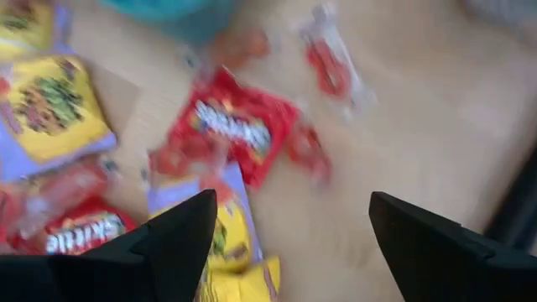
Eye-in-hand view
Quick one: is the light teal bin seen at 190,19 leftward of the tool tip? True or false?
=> True
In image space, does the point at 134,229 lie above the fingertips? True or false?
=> False.
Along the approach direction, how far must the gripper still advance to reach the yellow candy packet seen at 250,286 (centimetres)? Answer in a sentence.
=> Looking down the gripper's axis, the fingertips are behind the yellow candy packet seen at 250,286 by 5 cm.
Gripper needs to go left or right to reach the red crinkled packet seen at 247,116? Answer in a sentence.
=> Aligning the TCP with the red crinkled packet seen at 247,116 requires a shift to the left.
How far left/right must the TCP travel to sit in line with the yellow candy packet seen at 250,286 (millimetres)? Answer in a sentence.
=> With respect to the gripper tips, the lateral displacement of the yellow candy packet seen at 250,286 is 24 mm left.
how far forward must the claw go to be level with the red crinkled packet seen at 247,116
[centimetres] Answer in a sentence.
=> The fingertips would draw level with the red crinkled packet seen at 247,116 after a forward move of 10 cm.
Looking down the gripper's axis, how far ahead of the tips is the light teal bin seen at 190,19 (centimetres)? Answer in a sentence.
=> Projected onto the approach axis, the distance from the fingertips to the light teal bin seen at 190,19 comes to 13 cm.
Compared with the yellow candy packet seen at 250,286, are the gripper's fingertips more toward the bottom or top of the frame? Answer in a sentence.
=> The gripper's fingertips are nearer the top of the frame than the yellow candy packet seen at 250,286.
